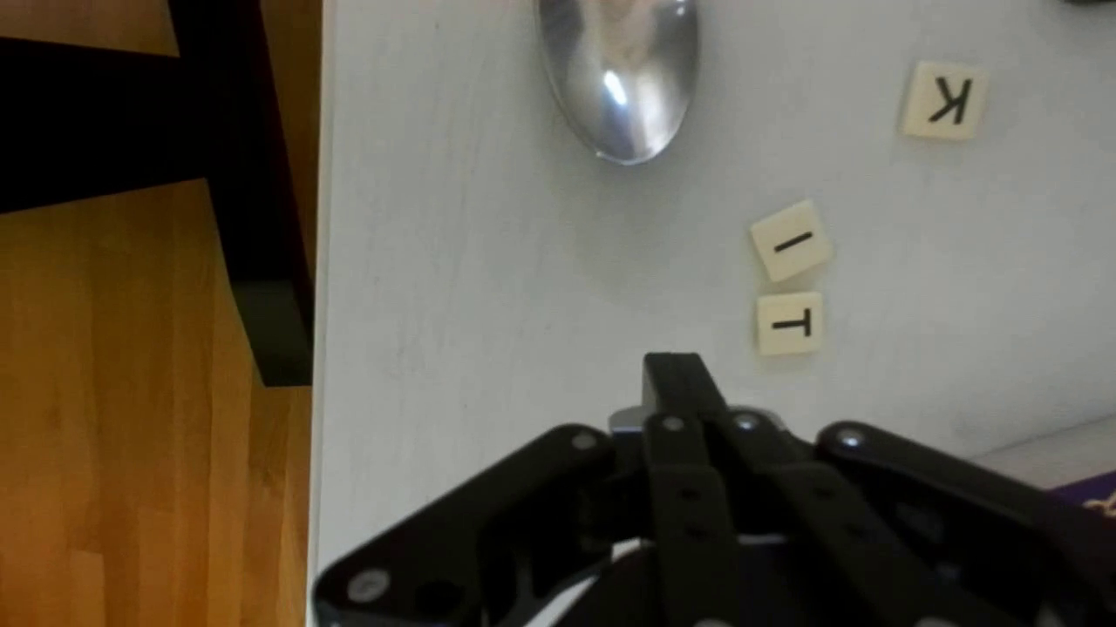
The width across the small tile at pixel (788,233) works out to 1.9 cm.
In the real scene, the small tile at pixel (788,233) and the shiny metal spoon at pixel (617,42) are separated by 7.4 cm, point to point.
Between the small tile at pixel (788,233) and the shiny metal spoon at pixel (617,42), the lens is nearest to the shiny metal spoon.
